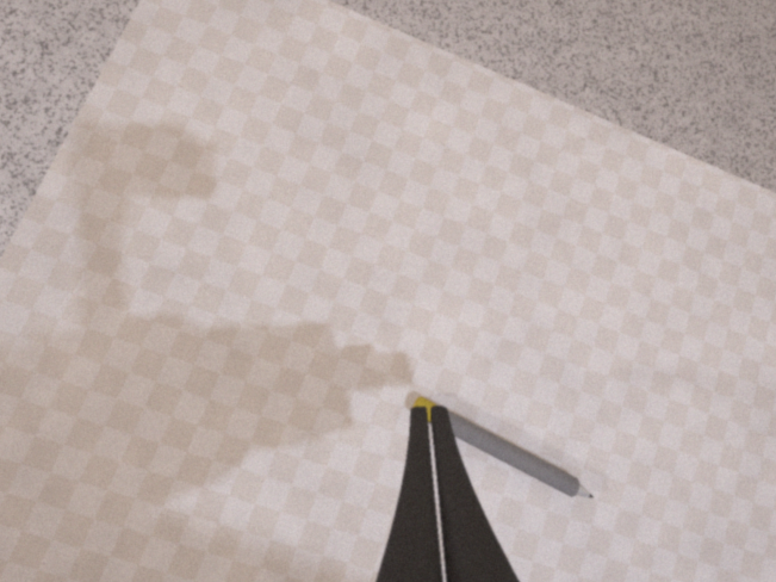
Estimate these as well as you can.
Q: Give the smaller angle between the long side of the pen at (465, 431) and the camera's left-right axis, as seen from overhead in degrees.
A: 28
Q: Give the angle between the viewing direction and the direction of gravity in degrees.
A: 7
